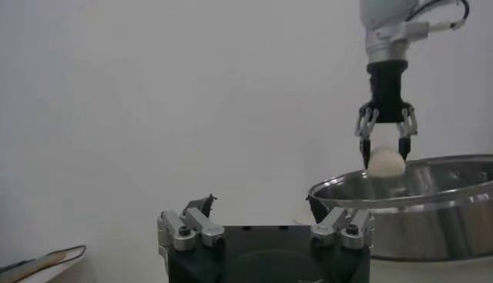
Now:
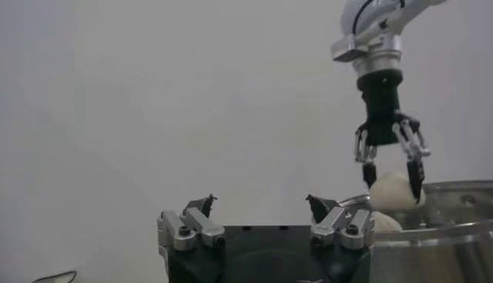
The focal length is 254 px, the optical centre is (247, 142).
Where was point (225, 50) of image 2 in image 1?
[222, 28]
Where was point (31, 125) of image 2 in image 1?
[30, 106]
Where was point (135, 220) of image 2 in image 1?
[139, 197]
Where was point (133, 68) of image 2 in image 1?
[130, 47]
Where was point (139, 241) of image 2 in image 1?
[142, 217]
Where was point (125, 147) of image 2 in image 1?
[126, 126]
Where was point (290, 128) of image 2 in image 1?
[287, 106]
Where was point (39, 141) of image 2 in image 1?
[40, 121]
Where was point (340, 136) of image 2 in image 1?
[337, 114]
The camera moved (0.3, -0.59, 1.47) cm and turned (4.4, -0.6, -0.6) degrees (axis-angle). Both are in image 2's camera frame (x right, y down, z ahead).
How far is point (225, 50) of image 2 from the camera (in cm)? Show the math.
Match in image 1: (222, 28)
Lens distortion: small
Corrected for the turn = (222, 28) rotated by (-4.4, 0.6, 0.6) degrees = (226, 51)
Disparity in x = 226 - 225 = 1 px, too small to triangulate
Depth by eye ≈ 69.8 cm
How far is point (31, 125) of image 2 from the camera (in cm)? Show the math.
Match in image 1: (30, 106)
Lens distortion: small
Corrected for the turn = (30, 106) rotated by (-4.4, 0.6, 0.6) degrees = (37, 124)
Disparity in x = 37 - 31 = 6 px, too small to triangulate
Depth by eye ≈ 64.8 cm
